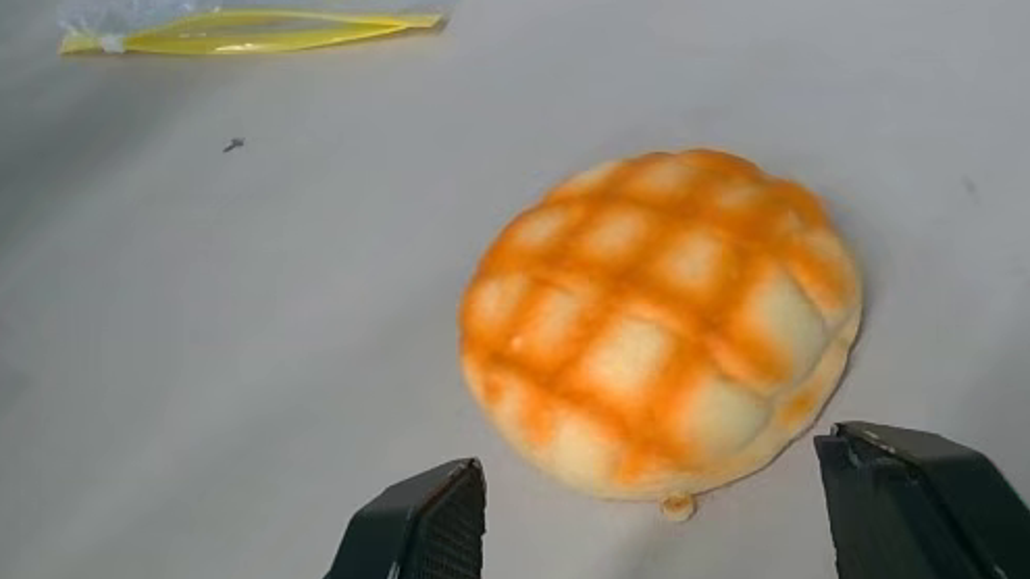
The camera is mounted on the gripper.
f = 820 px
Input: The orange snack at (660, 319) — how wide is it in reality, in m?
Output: 0.09 meters.
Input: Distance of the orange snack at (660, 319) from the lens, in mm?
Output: 175 millimeters.
